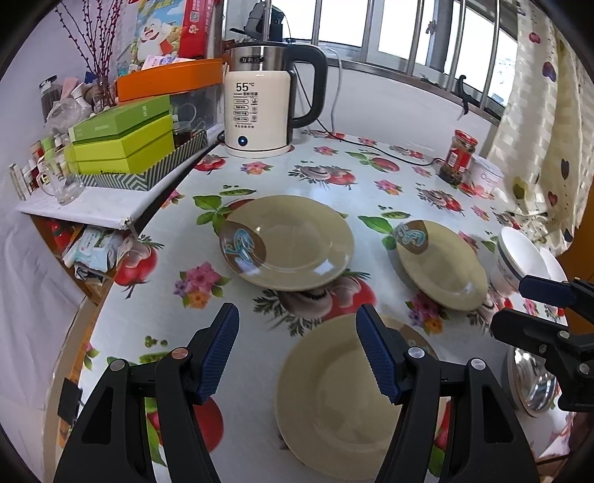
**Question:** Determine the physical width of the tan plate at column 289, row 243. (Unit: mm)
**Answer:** 147 mm

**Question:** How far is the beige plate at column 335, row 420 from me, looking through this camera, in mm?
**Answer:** 140 mm

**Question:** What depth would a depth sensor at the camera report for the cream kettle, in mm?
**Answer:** 313 mm

